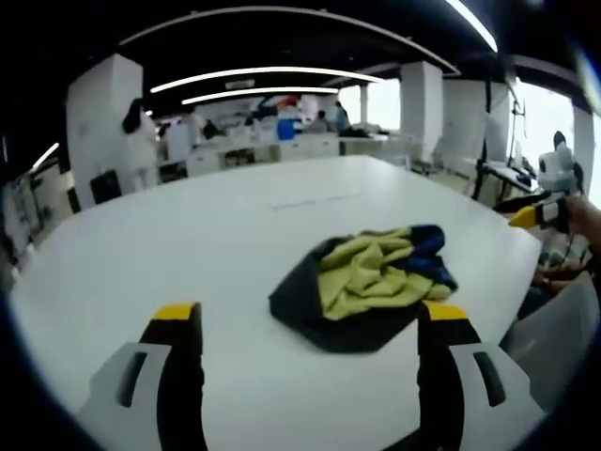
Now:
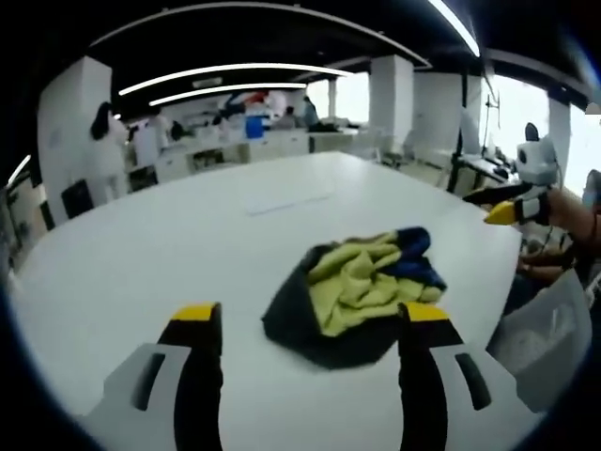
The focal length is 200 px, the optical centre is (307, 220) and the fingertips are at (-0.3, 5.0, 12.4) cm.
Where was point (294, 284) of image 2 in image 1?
[304, 269]
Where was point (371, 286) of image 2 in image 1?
[380, 277]
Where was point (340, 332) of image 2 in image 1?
[343, 316]
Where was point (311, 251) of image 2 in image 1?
[325, 241]
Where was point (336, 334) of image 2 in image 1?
[338, 318]
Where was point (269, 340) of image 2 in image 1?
[274, 319]
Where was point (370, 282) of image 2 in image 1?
[379, 273]
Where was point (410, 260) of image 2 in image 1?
[422, 256]
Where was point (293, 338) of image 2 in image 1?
[296, 319]
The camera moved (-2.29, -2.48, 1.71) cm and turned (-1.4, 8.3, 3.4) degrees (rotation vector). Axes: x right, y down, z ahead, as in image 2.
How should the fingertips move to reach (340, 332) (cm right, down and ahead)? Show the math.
Same point in image 1: (343, 316)
Lens distortion: too large to triangulate
Estimated depth ≈ 22.5 cm
Right of the camera ≈ 4.2 cm
Down from the camera ≈ 14.3 cm
Offset = (right, down, depth) - fingertips = (4.2, 14.3, 22.5) - (-0.3, 5.0, 12.4) = (4.5, 9.3, 10.1) cm
Would closing now pinch that exact spot? no
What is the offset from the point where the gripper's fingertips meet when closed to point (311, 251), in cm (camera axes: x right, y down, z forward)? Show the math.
Same point in image 1: (325, 241)
Lens distortion: small
With the camera's turn undone = (325, 241) rotated by (1.4, -8.3, -3.4) degrees = (297, 236)
Parallax in y = 236 - 251 = -15 px
Pixels from centre = 236 - 220 = 16 px
Depth = (focal length × move down - pixels from centre × move ahead) / parallax = (200 × (-2.48) - 16 × 1.71) / (-15) = (-496 - 27.36) / (-15) = -523.36 / (-15) = 34.9 cm
Right of the camera = (x - centre x) × depth / focal length = (311 - 307) × 34.9 / 200 = 0.7 cm
Down from the camera = (y - centre y) × depth / focal length = (251 - 220) × 34.9 / 200 = 5.4 cm
Offset = (right, down, depth) - fingertips = (0.7, 5.4, 34.9) - (-0.3, 5.0, 12.4) = (1.0, 0.4, 22.5) cm
Would closing now pinch that exact spot? no
